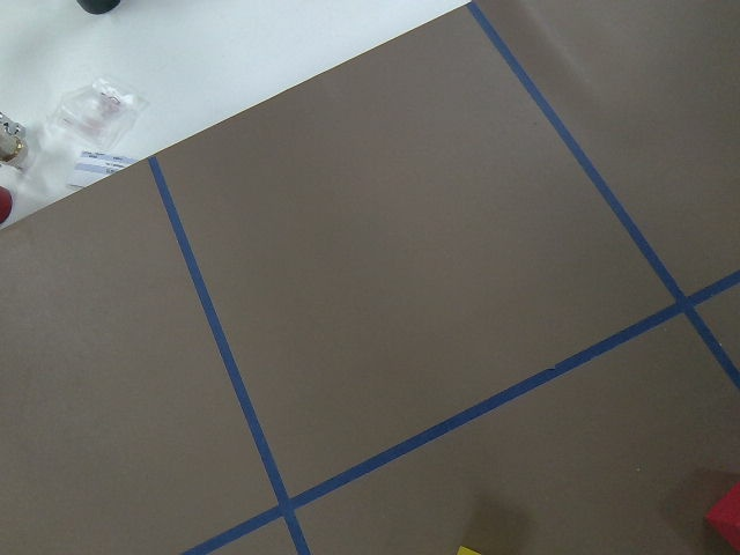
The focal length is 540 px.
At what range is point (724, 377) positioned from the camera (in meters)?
0.467

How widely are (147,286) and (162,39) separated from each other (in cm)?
42.0

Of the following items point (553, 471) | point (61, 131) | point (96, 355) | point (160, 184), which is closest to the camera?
point (553, 471)

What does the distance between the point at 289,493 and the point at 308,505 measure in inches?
0.79

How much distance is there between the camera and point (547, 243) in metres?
0.521

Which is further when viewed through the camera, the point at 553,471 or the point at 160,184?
the point at 160,184

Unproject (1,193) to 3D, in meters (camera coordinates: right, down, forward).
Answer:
(-0.491, -0.115, 0.712)

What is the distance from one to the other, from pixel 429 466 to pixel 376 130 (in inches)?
13.66

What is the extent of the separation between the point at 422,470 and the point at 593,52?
467 millimetres

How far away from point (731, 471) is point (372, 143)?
0.447 meters

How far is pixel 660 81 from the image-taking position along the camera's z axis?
0.556 meters

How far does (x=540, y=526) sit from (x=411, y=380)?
162 mm

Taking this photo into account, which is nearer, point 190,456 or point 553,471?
point 553,471

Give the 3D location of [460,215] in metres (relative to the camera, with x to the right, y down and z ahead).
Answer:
(0.091, -0.065, 0.540)

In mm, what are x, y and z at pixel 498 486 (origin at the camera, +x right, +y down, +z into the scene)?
(111, 178, 463)

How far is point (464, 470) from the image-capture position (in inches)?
18.52

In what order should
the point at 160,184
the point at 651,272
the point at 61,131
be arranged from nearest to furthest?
the point at 651,272 → the point at 160,184 → the point at 61,131

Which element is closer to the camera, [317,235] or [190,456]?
[190,456]

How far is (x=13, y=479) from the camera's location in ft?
1.689

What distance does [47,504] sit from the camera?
1.654ft

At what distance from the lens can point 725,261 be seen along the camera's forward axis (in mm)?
495

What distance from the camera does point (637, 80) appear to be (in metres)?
0.560

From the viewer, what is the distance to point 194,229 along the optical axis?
57.1 cm
